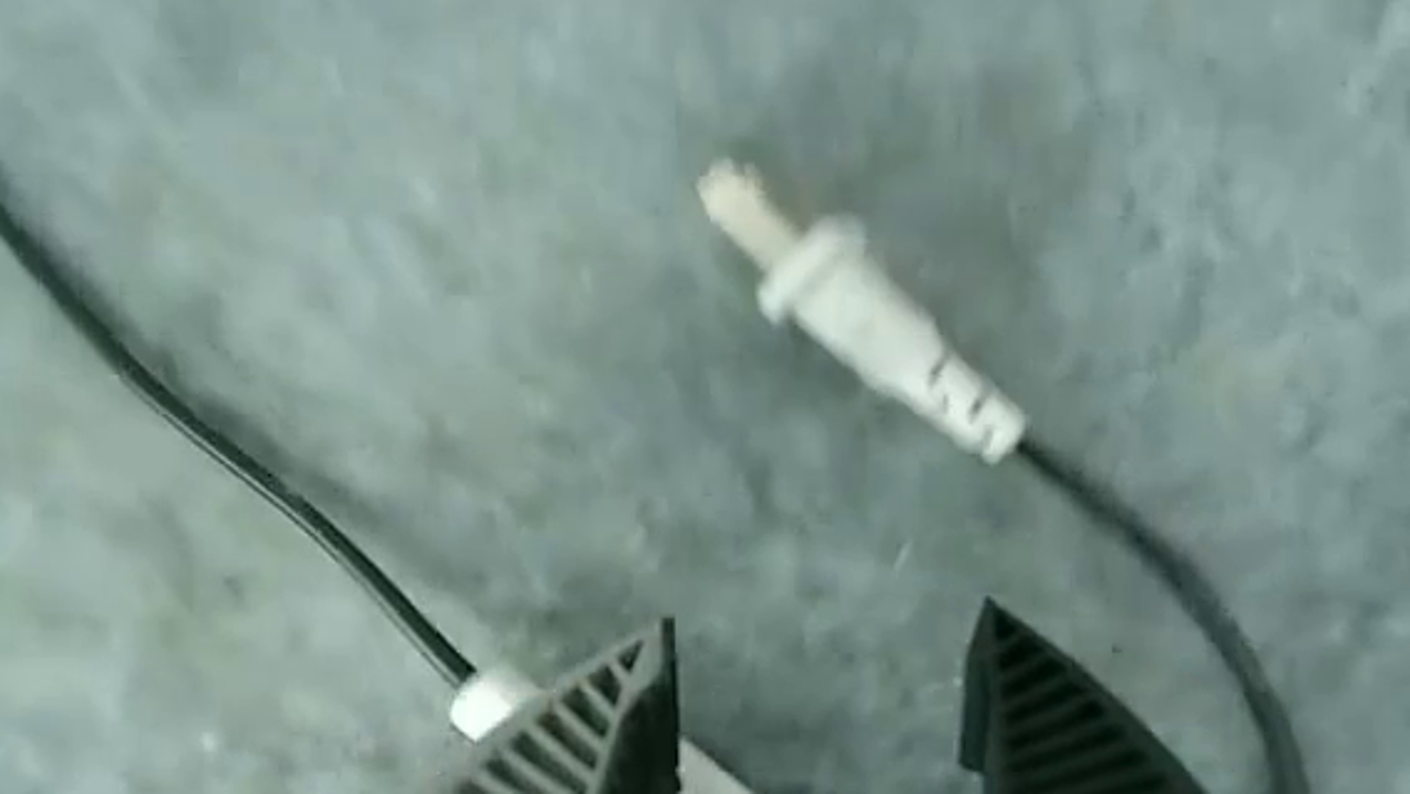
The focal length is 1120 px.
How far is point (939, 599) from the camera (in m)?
0.158
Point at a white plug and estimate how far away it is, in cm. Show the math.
Position in the image: (825, 281)
Opposite edges: (701, 197), (1017, 407)
Span in pixels = sqrt((1017 - 701)**2 + (407 - 197)**2) = 379 px
True span ~ 5.3 cm
Depth = focal length * true span / span in pixels = 1120 * 5.3 / 379 = 15.7 cm
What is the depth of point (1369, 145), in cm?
15.7
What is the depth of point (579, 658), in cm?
16.3
